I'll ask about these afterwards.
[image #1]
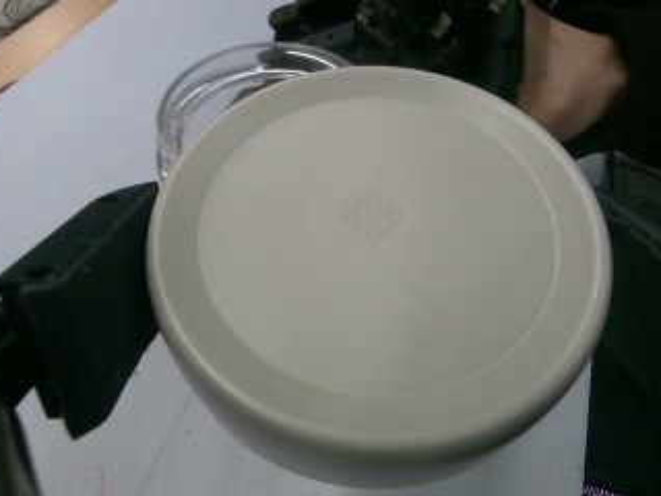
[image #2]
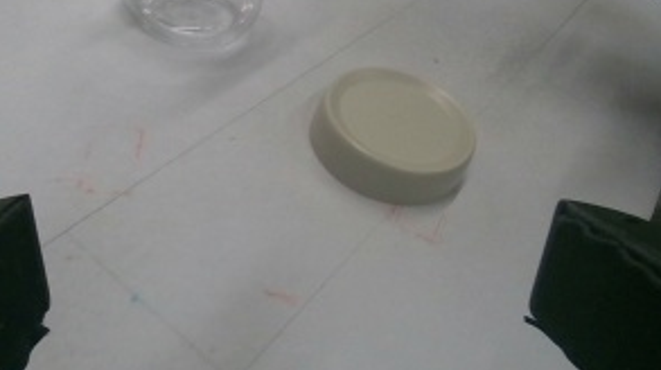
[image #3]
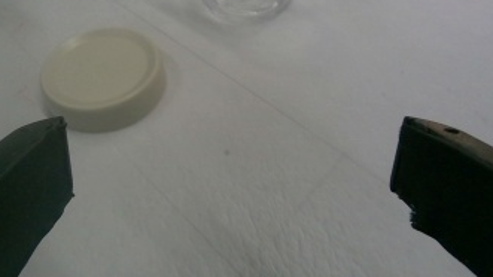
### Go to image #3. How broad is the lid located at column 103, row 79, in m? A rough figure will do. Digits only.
0.08

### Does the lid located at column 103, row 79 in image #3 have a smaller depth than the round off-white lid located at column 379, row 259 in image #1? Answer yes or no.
no

